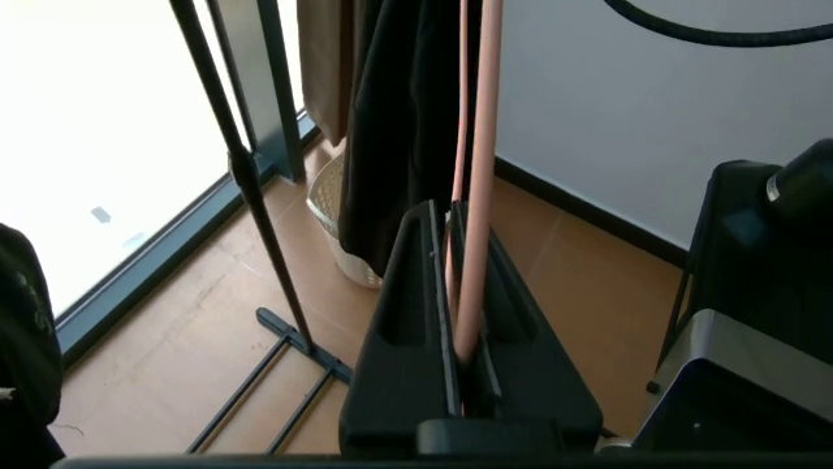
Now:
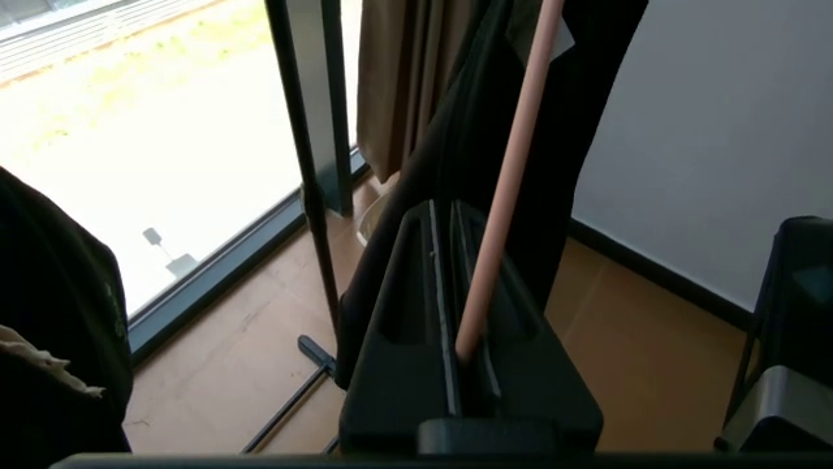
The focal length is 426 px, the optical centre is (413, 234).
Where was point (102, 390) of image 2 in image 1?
[11, 391]
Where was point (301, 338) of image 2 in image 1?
[259, 310]
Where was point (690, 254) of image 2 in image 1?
[639, 202]
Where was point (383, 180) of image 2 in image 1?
[335, 143]
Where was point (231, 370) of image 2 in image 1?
[188, 348]
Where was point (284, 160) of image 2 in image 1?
hidden
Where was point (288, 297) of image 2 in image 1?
[243, 270]
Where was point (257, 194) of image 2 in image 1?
[201, 164]
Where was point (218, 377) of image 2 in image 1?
[175, 356]
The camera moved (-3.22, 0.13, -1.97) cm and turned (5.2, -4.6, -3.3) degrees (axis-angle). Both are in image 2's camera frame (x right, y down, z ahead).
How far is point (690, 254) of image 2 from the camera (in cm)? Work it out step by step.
Match in image 1: (639, 202)
Lens distortion: small
With the camera's turn undone = (639, 202) rotated by (-5.2, 4.6, 3.3) degrees = (685, 255)
Disparity in x = 685 - 690 = -5 px, too small to triangulate
Estimated depth ~ 139.4 cm
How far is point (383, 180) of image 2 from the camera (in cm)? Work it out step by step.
Match in image 1: (335, 143)
Lens distortion: small
With the camera's turn undone = (335, 143) rotated by (-5.2, 4.6, 3.3) degrees = (375, 180)
Disparity in x = 375 - 383 = -8 px, too small to triangulate
Estimated depth ~ 170.0 cm
